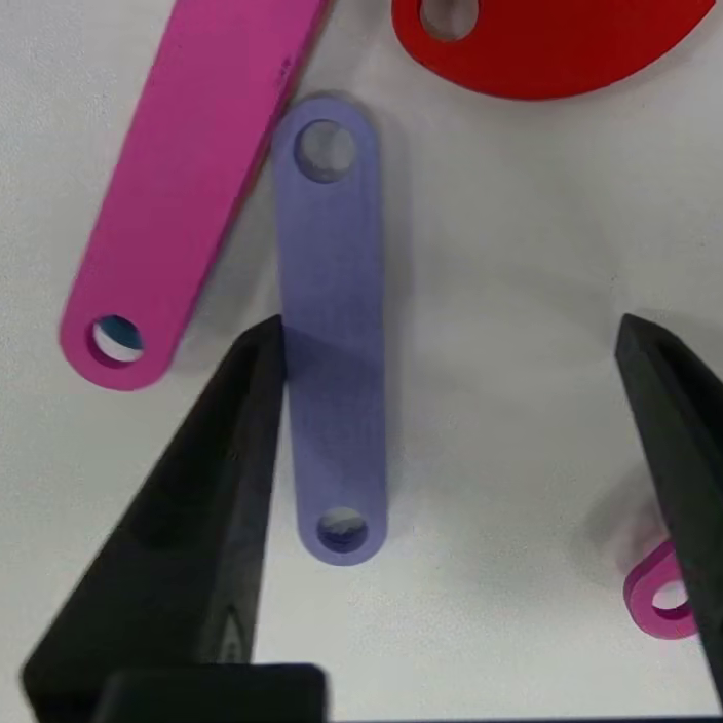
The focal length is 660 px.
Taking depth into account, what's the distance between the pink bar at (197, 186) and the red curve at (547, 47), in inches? 2.4 inches.
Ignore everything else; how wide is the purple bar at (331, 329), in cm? 1.8 centimeters.
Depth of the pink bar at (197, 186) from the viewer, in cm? 10.7 centimeters.
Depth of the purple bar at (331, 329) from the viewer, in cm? 12.0 centimeters.
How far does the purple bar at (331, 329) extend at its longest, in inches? 3.5 inches.
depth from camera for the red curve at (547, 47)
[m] 0.106 meters.
